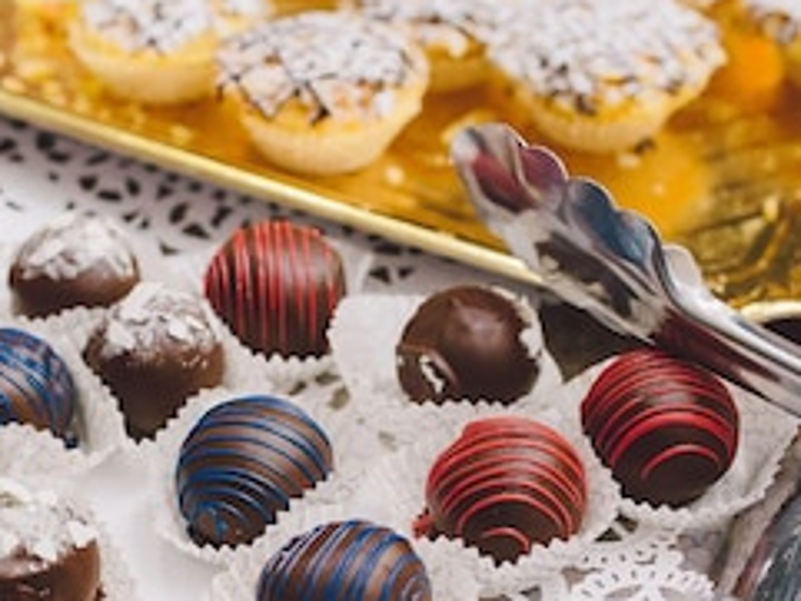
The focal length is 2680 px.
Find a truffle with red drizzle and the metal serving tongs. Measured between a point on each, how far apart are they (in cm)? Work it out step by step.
Truffle with red drizzle: at (659, 426), depth ≈ 54.1 cm
Metal serving tongs: at (786, 370), depth ≈ 54.3 cm
Offset in the image plane ≈ 2.8 cm
Depth offset = 54.3 - 54.1 = 0.2 cm
Total distance = √(offset in the image plane² + depth offset²) = √(2.8² + 0.2²) = 2.8 cm
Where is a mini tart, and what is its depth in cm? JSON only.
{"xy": [606, 61], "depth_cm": 64.2}
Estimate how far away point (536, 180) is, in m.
0.557
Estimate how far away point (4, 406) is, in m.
0.557
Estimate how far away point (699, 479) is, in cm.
54.4
